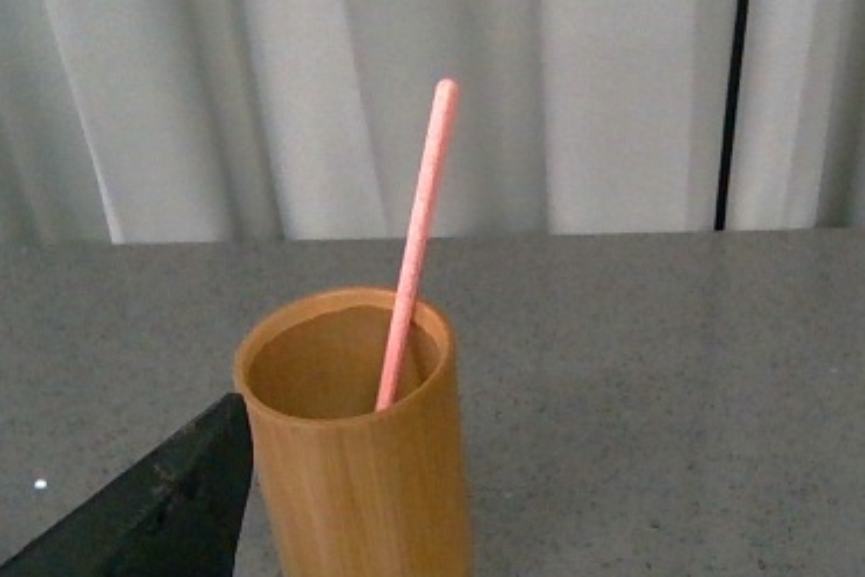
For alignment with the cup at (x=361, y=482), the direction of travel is left.
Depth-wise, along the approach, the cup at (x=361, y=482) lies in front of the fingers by 15.6 cm.
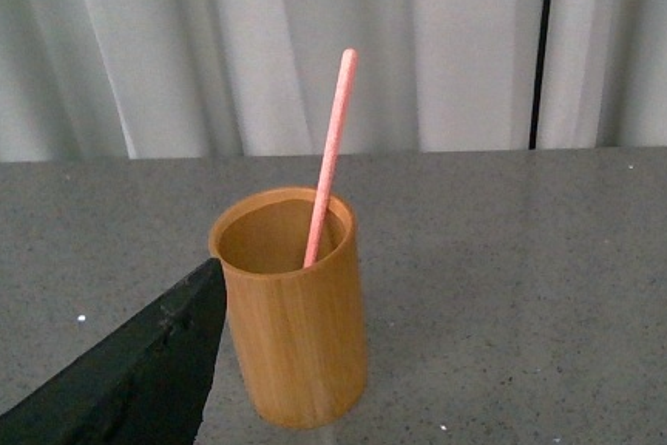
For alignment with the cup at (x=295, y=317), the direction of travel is left.
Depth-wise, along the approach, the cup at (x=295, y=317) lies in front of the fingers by 15.7 cm.
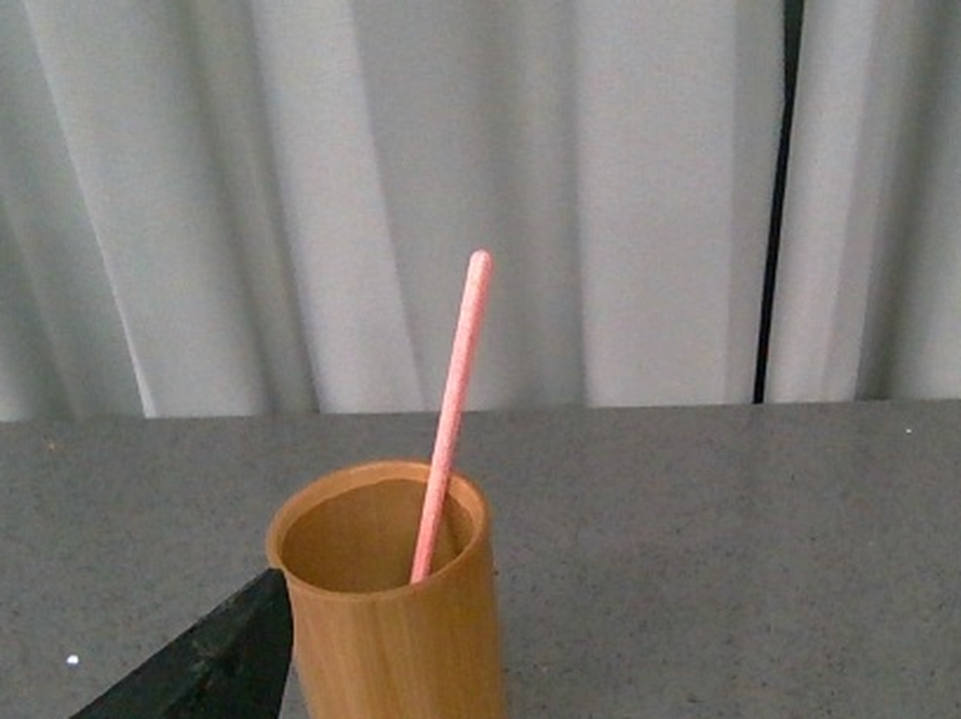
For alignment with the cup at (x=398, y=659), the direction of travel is left.
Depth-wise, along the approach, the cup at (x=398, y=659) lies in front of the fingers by 15.7 cm.
